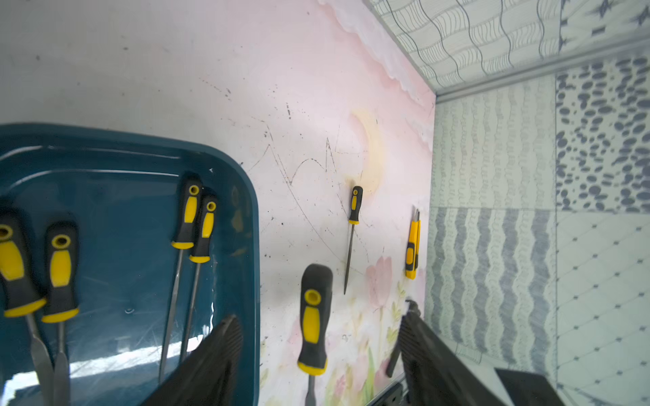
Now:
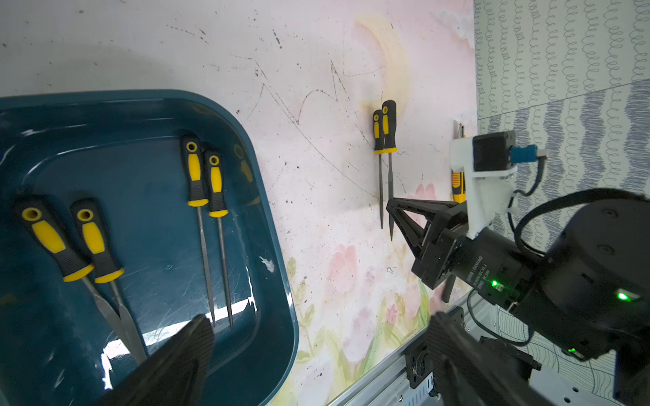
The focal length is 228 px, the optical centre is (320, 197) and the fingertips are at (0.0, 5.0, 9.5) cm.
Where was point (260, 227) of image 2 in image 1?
[237, 278]
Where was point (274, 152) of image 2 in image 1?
[265, 206]
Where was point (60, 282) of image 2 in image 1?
[0, 316]
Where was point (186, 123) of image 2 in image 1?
[194, 166]
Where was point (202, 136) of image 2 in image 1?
[205, 181]
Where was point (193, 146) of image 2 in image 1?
[195, 189]
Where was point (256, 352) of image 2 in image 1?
out of view
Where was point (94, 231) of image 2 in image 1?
[65, 260]
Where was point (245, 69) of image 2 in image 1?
[257, 129]
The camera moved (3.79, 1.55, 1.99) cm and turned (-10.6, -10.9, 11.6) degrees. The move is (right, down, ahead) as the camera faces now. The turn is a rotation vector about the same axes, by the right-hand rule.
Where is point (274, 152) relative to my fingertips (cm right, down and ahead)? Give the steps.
In image 1: (265, 206)
Lens distortion: small
Corrected for the turn = (265, 206) rotated by (10.6, 10.9, -11.6) degrees = (308, 170)
Parallax in x = 308 - 274 = 34 px
Pixels from centre = 308 - 320 = -12 px
Depth = (focal length * move right - pixels from centre * move ahead) / parallax = (228 * 3.79 - (-12) * 1.99) / 34 = (864.12 - (-23.88)) / 34 = 888 / 34 = 26.1 cm
Right of the camera: about -5.2 cm
Down from the camera: about -4.9 cm
Offset = (right, down, depth) - fingertips = (-5.2, -4.9, 26.1) - (0.0, 5.0, 9.5) = (-5.2, -9.9, 16.6) cm
Would closing now pinch that exact spot? no
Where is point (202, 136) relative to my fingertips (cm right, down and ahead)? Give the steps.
In image 1: (205, 181)
Lens distortion: small
Corrected for the turn = (205, 181) rotated by (10.6, 10.9, -11.6) degrees = (248, 159)
Parallax in x = 248 - 202 = 46 px
Pixels from centre = 248 - 320 = -72 px
Depth = (focal length * move right - pixels from centre * move ahead) / parallax = (228 * 3.79 - (-72) * 1.99) / 46 = (864.12 - (-143.28)) / 46 = 1007.4 / 46 = 21.9 cm
Right of the camera: about -11.3 cm
Down from the camera: about -5.5 cm
Offset = (right, down, depth) - fingertips = (-11.3, -5.5, 21.9) - (0.0, 5.0, 9.5) = (-11.3, -10.5, 12.4) cm
Would closing now pinch that exact spot? no
